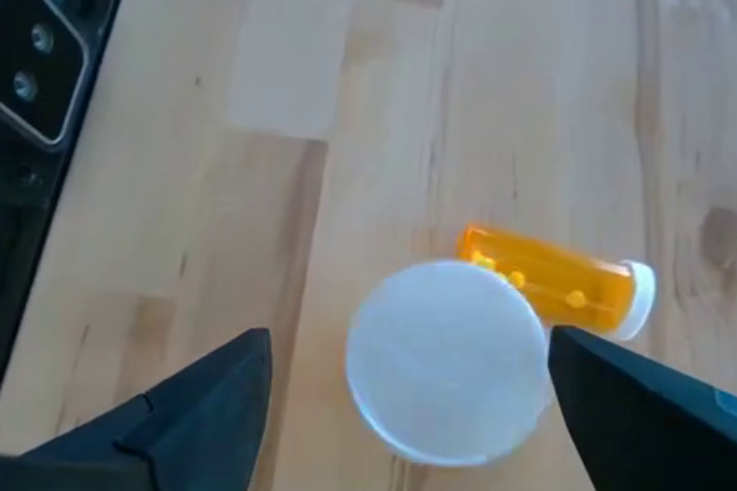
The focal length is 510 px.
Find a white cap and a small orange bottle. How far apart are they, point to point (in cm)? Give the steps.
White cap: at (445, 343), depth ~ 11.5 cm
Small orange bottle: at (586, 292), depth ~ 17.3 cm
Difference across the image ~ 5.7 cm
Depth difference = 17.3 - 11.5 = 5.8 cm
Total distance = sqrt(difference across the image**2 + depth difference**2) = sqrt(5.7**2 + 5.8**2) = 8.1 cm
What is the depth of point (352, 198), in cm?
19.0
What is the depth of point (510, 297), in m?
0.118
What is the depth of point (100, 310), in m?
0.175
